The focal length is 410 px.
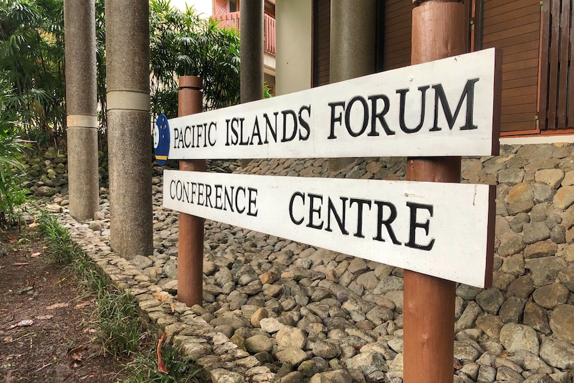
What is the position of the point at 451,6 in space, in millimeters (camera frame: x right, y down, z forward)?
(464, -521, 1161)

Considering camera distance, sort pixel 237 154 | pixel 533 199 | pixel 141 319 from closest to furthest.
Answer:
pixel 237 154 < pixel 141 319 < pixel 533 199

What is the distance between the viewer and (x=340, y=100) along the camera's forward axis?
4.72ft

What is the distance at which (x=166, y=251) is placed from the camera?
4391 millimetres

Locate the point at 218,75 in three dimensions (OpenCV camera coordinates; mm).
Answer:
(-1716, -2884, 10227)

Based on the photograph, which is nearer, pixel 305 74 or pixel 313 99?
pixel 313 99

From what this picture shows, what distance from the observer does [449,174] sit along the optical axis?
1.19m

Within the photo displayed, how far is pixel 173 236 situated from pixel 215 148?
289 centimetres

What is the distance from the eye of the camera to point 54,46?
26.3ft

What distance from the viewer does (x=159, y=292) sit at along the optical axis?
9.25ft

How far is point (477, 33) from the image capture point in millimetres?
5129

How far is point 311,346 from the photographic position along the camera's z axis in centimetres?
238

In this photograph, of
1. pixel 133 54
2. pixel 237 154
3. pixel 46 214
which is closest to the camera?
pixel 237 154

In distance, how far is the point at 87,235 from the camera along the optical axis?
458cm

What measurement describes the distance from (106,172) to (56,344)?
6599 millimetres

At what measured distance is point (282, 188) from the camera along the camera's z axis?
173 centimetres

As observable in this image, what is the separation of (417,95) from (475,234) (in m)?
0.42

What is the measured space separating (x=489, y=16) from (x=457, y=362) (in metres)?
4.42

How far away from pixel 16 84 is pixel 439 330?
9.20 metres

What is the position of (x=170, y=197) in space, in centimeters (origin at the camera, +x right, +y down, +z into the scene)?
(-80, 4, 282)

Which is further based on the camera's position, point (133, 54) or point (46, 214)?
point (46, 214)

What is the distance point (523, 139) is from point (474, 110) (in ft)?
13.2

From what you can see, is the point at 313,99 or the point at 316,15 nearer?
the point at 313,99
